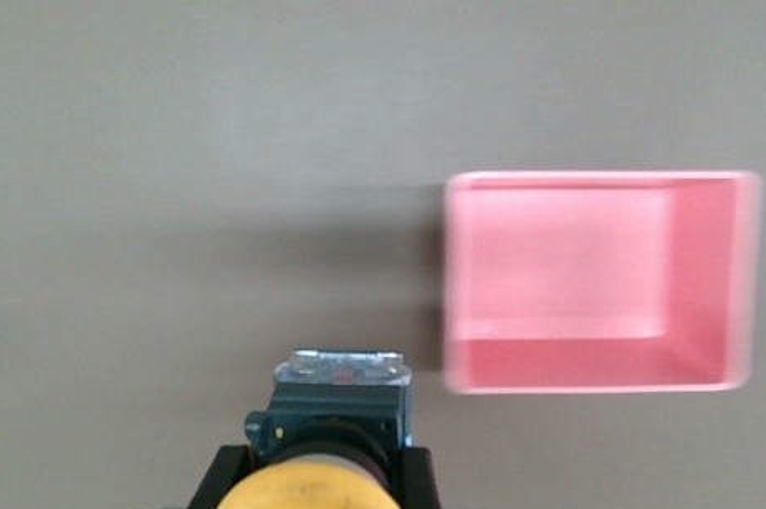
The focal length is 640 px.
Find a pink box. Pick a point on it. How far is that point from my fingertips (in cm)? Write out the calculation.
Where the fingertips would meet: pixel (327, 486), depth ~ 16.4 cm
Pink box: pixel (594, 280), depth ~ 37.9 cm
Forward = object depth - fingertip depth = 37.9 - 16.4 = 21.5 cm
Right of the fingertips ~ 14.4 cm
Down from the fingertips ~ -4.4 cm
Straight-line distance = sqrt(forward**2 + right**2 + down**2) = sqrt(21.5**2 + 14.4**2 + (-4.4)**2) = 26.2 cm
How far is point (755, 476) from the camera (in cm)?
39.8
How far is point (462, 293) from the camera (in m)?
0.377
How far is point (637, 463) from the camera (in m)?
0.396
